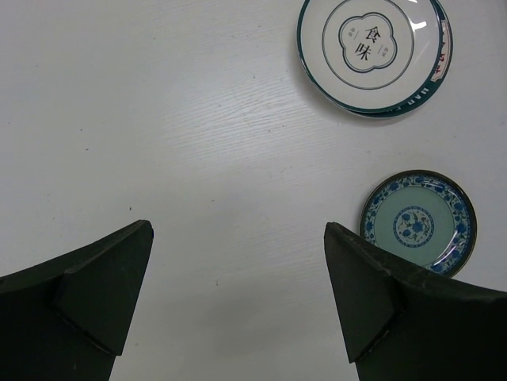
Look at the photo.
Would nudging the camera rightward bring the teal plate near (417, 216) closer to the middle of the view?
1) no
2) yes
2
Moving sideways at a steady speed, the white plate near (370, 51) would exit the picture quickest by heading which way, right or left?
1) right
2) left
1
